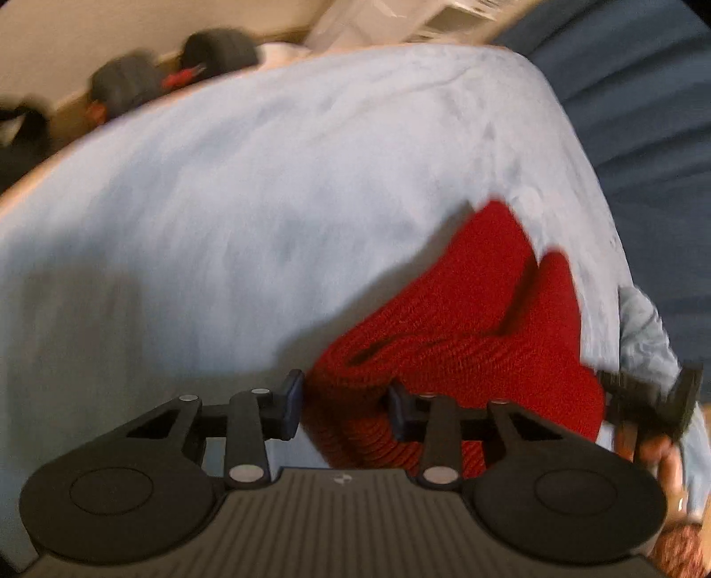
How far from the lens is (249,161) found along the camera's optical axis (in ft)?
0.567

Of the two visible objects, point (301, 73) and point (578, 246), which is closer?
point (301, 73)

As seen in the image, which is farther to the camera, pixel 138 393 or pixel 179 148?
pixel 179 148

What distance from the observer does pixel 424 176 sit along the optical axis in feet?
0.869

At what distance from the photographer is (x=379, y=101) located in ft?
0.841

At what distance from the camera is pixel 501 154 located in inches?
15.11

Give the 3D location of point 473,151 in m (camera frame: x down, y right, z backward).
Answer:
(-0.165, 0.141, -0.333)

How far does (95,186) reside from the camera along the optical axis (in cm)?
11.9

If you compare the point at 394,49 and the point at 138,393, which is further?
the point at 394,49

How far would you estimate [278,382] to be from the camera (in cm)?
15.8

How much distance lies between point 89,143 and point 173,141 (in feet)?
0.166

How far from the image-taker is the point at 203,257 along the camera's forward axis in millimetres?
148

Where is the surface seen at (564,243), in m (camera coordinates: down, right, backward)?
(-0.091, 0.374, -0.483)

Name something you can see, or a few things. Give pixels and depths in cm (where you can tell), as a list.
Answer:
- red ribbed knitted garment [466,320]: 18.9 cm
- dark blue fabric [644,111]

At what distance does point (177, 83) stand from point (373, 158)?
1.810 ft

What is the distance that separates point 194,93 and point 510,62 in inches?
33.22

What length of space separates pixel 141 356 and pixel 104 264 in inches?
1.78

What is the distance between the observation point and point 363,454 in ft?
0.443
